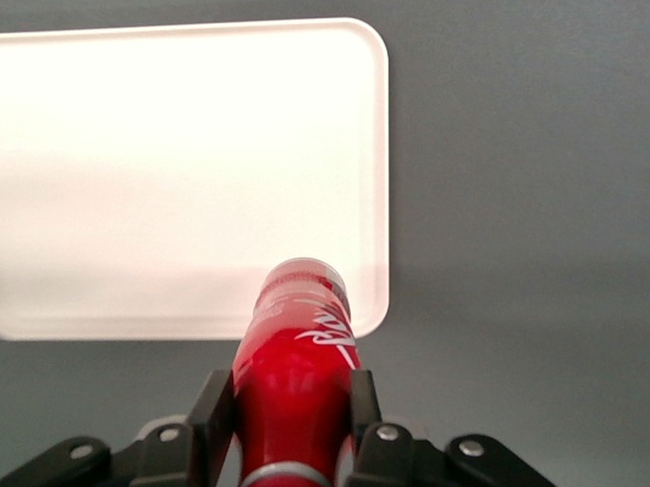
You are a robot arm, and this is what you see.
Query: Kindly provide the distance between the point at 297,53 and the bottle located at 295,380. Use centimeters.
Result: ~30.1 cm
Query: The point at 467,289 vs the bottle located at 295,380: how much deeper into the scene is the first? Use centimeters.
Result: ~26.7 cm
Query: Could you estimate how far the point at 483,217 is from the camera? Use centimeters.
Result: ~40.9 cm
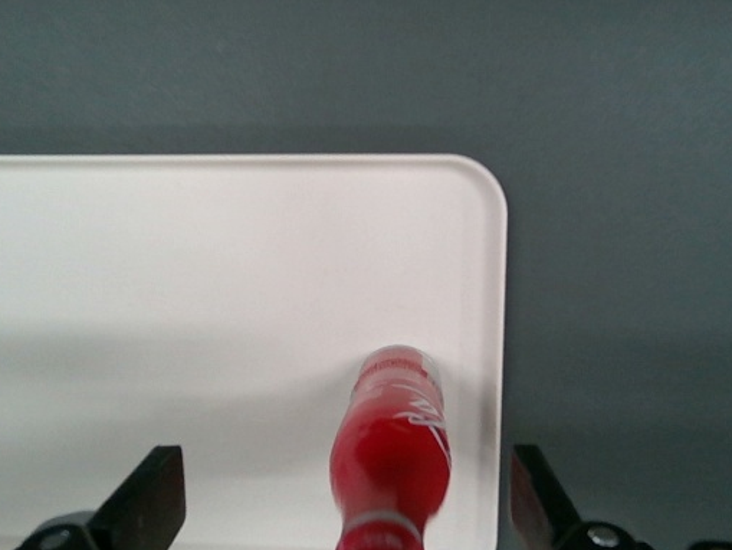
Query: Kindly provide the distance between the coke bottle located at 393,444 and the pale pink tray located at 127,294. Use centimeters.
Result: ~21.7 cm
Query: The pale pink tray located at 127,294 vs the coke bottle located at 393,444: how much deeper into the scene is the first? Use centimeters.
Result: ~13.8 cm
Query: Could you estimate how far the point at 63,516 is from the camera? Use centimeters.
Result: ~36.8 cm
